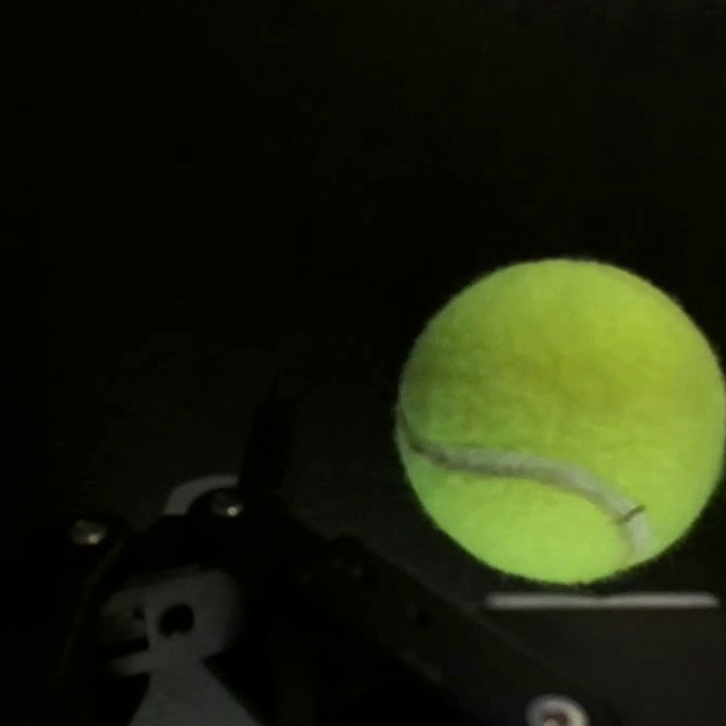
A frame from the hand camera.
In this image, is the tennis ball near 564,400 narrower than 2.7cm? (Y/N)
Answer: N
